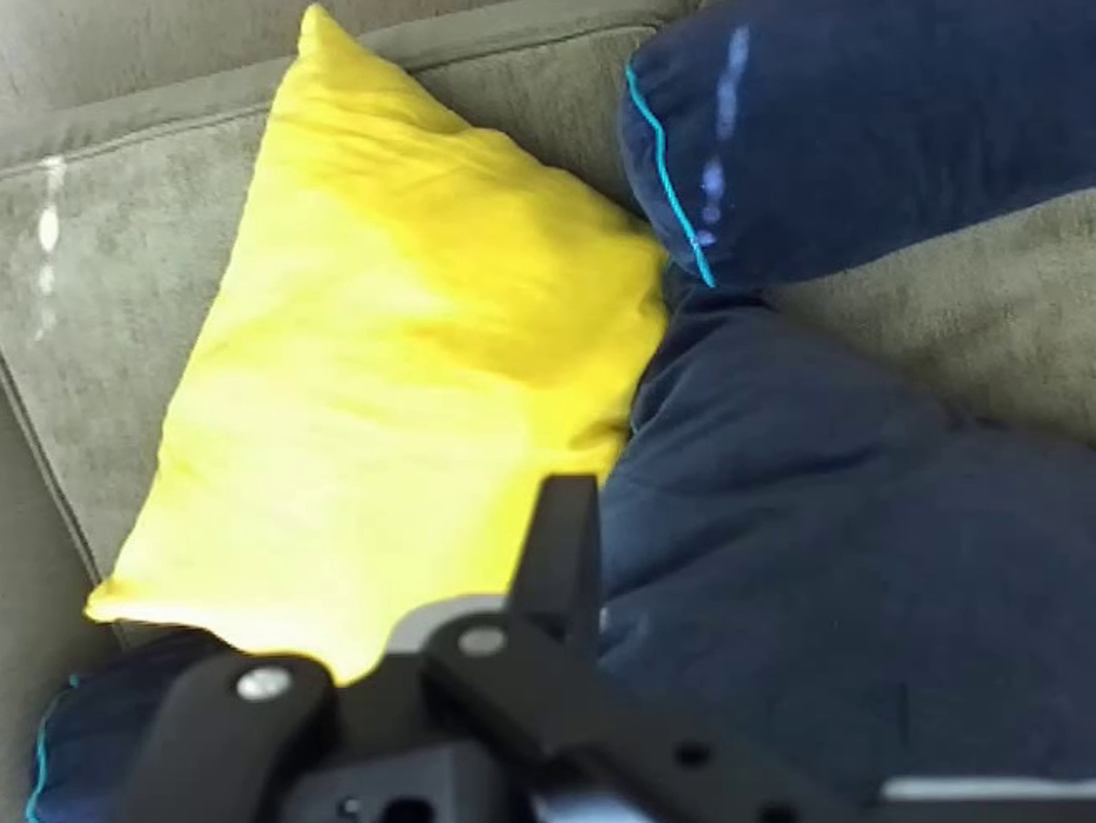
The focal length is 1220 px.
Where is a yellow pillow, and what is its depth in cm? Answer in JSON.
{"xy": [432, 331], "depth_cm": 73.6}
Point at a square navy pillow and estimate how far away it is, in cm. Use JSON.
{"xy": [899, 568], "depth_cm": 67.4}
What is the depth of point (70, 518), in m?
0.96
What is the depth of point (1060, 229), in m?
0.83
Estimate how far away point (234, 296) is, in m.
0.79
